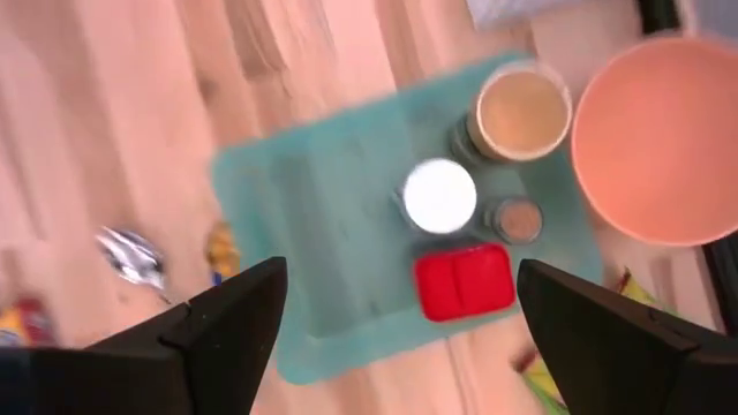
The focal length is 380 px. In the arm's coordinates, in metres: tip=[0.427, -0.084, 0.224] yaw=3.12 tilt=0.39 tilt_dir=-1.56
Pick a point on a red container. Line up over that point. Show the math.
Red container: at (464, 283)
Spot straight below the gripper: (386, 237)
Offset right in the image ~ 0.052 m
Offset up in the image ~ -0.027 m
Image right, in the arm's axes = (cos(yaw), sin(yaw)) = (cos(3.12), sin(3.12)) = (-1.000, 0.022)
Image up, in the arm's axes = (-sin(yaw), cos(yaw)) = (-0.022, -1.000)
Move = offset right * image right + offset up * image up = 0.052 * (-1.000, 0.022) + (-0.027) * (-0.022, -1.000) = (-0.051, 0.028) m
Target = tip + move = (0.427, -0.084) + (-0.051, 0.028) = (0.376, -0.056) m
Length of the move = sqrt((-0.051)**2 + 0.028**2) = 0.058 m
Lined up to begin with (within 0.02 m)? 0.058 >= 0.02, so no
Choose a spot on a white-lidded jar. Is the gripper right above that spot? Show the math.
White-lidded jar: at (439, 193)
Spot straight below the gripper: (386, 237)
Offset right in the image ~ 0.030 m
Offset up in the image ~ 0.033 m
Image right, in the arm's axes = (cos(yaw), sin(yaw)) = (cos(3.12), sin(3.12)) = (-1.000, 0.022)
Image up, in the arm's axes = (-sin(yaw), cos(yaw)) = (-0.022, -1.000)
Move = offset right * image right + offset up * image up = 0.030 * (-1.000, 0.022) + 0.033 * (-0.022, -1.000) = (-0.031, -0.032) m
Target = tip + move = (0.427, -0.084) + (-0.031, -0.032) = (0.396, -0.116) m
Length of the move = sqrt((-0.031)**2 + (-0.032)**2) = 0.045 m
Lined up (within 0.02 m)? 0.045 >= 0.02, so no
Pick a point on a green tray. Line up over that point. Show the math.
Green tray: at (311, 231)
Spot straight below the gripper: (386, 237)
Offset right in the image ~ -0.068 m
Offset up in the image ~ 0.006 m
Image right, in the arm's axes = (cos(yaw), sin(yaw)) = (cos(3.12), sin(3.12)) = (-1.000, 0.022)
Image up, in the arm's axes = (-sin(yaw), cos(yaw)) = (-0.022, -1.000)
Move = offset right * image right + offset up * image up = -0.068 * (-1.000, 0.022) + 0.006 * (-0.022, -1.000) = (0.068, -0.007) m
Target = tip + move = (0.427, -0.084) + (0.068, -0.007) = (0.495, -0.091) m
Length of the move = sqrt(0.068**2 + (-0.007)**2) = 0.068 m
Lined up to begin with (within 0.02 m)? 0.068 >= 0.02, so no
